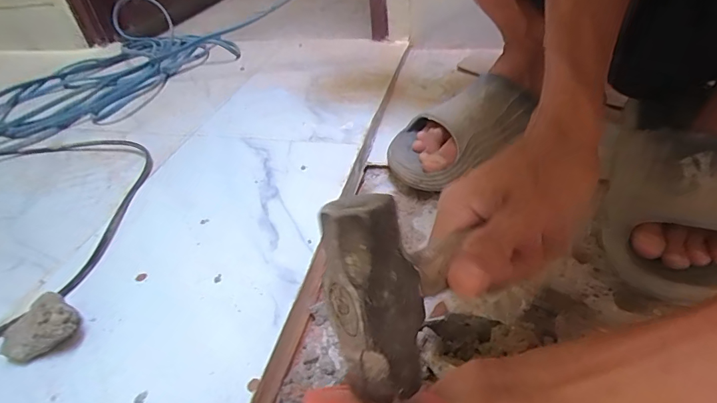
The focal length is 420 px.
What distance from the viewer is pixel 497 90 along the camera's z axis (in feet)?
1.608

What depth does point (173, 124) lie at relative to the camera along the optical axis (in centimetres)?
62.4

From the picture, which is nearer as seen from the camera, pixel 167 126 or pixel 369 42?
pixel 167 126

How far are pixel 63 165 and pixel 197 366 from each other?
404 mm

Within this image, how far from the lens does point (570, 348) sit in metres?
0.218

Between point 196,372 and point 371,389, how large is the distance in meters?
0.170

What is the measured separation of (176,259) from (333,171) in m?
0.193

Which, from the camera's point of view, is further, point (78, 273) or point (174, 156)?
point (174, 156)

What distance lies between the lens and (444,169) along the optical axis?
0.470 meters

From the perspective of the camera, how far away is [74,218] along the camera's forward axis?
0.468m

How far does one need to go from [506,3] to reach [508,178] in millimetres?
312

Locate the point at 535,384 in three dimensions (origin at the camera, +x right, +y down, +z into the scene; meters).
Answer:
(0.086, 0.088, 0.206)

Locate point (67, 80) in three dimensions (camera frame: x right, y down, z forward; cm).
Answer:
(-52.8, -22.0, 76.4)

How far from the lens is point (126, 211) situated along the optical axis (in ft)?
1.535

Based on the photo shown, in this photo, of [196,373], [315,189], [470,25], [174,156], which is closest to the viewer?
[196,373]

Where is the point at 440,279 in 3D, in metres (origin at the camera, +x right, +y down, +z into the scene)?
(0.044, 0.042, 0.230)

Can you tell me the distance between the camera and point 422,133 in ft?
1.759

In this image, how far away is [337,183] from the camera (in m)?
0.474

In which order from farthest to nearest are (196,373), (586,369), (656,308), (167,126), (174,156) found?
(167,126), (174,156), (656,308), (196,373), (586,369)

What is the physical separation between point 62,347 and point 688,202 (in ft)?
1.779

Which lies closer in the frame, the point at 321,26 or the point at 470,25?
the point at 470,25

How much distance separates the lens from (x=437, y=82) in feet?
2.324

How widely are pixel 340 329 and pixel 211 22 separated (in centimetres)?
124.4
